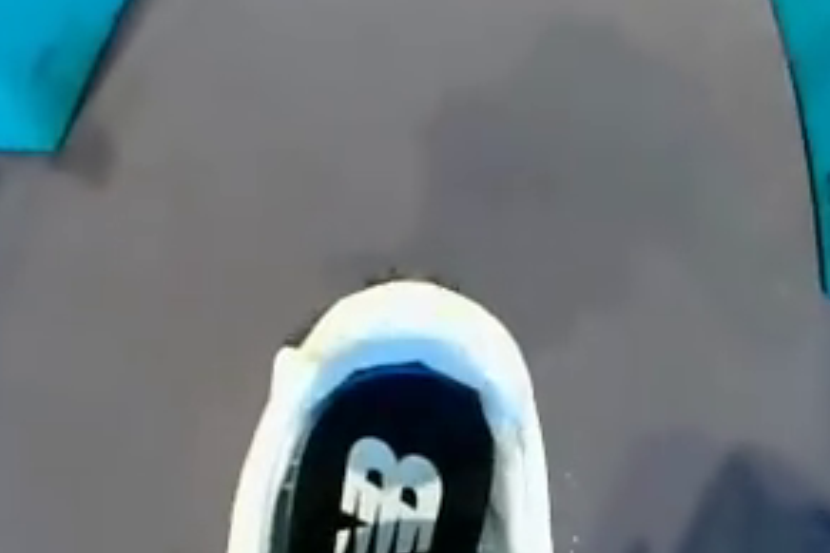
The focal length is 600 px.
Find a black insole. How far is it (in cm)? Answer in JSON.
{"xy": [397, 460], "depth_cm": 16.4}
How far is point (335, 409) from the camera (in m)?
0.159
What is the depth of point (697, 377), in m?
0.244
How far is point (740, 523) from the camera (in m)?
0.231
